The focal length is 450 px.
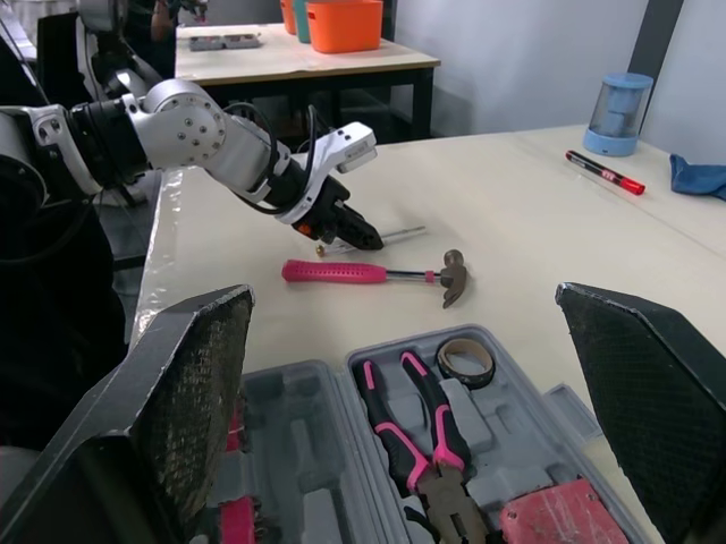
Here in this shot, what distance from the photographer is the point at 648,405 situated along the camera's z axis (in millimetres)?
70

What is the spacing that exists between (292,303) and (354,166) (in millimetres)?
144

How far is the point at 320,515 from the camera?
0.23 meters

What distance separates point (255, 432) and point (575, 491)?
190 mm

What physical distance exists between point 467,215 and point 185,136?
0.32 metres

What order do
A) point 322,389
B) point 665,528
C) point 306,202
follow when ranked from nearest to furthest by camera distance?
1. point 665,528
2. point 322,389
3. point 306,202

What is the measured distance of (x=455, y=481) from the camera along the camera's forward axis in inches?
9.57

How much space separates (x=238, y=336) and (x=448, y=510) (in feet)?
0.63

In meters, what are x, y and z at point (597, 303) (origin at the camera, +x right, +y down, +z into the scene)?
(0.046, 0.006, 0.085)

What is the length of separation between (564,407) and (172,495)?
26.9cm

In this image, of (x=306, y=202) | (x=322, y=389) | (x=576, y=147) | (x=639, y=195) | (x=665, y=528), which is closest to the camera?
(x=665, y=528)

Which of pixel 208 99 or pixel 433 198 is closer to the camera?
pixel 208 99

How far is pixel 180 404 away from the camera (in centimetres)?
6.5

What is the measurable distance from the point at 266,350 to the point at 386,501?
0.16 meters

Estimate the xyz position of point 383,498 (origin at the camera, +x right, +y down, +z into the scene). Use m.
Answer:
(0.012, 0.123, 0.236)

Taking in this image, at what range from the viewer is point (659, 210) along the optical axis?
526mm

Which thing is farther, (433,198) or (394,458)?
(433,198)

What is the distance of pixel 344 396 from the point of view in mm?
294

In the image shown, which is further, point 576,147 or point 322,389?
point 576,147

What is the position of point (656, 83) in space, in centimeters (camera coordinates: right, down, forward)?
(50.7, -32.3, 74.2)

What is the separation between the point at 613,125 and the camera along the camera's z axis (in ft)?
2.07

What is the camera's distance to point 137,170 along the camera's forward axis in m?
0.35

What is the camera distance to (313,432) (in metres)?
0.28
